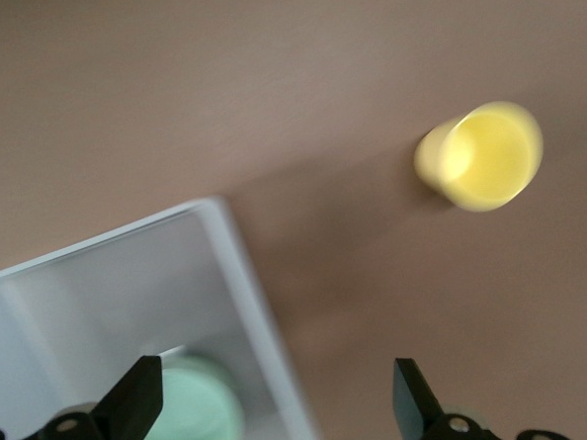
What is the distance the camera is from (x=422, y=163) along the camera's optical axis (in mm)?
365

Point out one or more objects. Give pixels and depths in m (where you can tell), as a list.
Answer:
- clear bin [130,302]
- bowl [271,415]: 0.427 m

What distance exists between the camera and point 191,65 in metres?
0.349

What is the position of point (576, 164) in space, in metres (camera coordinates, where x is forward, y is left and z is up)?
(0.383, -0.285, 0.056)

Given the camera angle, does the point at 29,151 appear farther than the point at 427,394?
Yes

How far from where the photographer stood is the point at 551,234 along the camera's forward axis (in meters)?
0.397

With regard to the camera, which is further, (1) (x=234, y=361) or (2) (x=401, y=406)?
(1) (x=234, y=361)

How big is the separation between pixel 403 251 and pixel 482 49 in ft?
0.673

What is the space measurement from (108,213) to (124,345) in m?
0.136

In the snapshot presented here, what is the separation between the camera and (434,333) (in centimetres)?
41.5

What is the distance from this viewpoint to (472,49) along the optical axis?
1.166ft

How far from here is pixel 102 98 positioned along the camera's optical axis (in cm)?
35.1

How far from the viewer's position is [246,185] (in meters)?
0.373

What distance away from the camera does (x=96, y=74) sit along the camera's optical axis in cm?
34.6

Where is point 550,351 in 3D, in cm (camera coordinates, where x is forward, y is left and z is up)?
(42.8, -28.7, -14.7)

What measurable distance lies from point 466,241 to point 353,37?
22.7 centimetres

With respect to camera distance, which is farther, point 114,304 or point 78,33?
point 114,304

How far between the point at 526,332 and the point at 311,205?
0.914 feet
